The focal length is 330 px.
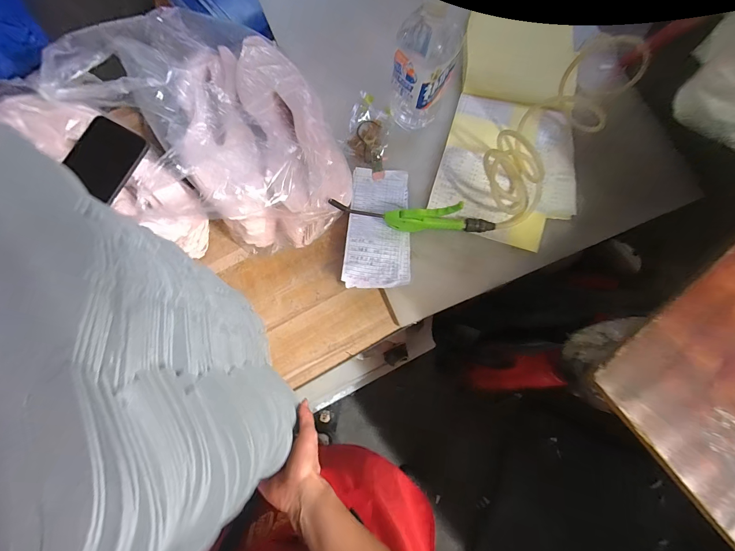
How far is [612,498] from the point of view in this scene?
1.102 meters

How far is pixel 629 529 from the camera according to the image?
1066 millimetres

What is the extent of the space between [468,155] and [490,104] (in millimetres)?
112

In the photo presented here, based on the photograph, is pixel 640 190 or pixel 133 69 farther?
pixel 640 190

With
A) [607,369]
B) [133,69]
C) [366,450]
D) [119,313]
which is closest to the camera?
[119,313]

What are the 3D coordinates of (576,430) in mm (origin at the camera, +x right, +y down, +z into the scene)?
(781, 580, 1227)

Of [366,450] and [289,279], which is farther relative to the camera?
[366,450]

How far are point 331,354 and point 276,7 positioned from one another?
65.8 cm

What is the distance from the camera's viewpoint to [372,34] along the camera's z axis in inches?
27.71

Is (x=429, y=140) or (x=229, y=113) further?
(x=429, y=140)

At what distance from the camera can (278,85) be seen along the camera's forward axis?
0.478 metres

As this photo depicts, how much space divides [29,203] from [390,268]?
40.9 centimetres

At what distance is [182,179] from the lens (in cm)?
43.5

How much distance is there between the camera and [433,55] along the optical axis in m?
0.502

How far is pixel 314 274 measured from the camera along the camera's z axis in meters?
0.547

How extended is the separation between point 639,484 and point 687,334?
3.549ft

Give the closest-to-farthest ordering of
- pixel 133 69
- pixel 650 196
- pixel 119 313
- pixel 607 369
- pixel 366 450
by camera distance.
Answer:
pixel 119 313 < pixel 607 369 < pixel 133 69 < pixel 650 196 < pixel 366 450

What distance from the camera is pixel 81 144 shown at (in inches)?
16.28

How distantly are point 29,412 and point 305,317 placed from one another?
1.202ft

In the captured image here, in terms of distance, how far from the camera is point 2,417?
17.8 cm

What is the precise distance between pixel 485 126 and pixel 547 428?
1.287 m

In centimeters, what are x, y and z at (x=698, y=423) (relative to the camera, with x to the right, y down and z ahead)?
(32.3, 14.4, 32.0)

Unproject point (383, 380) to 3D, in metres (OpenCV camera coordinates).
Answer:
(0.055, 0.352, 1.097)
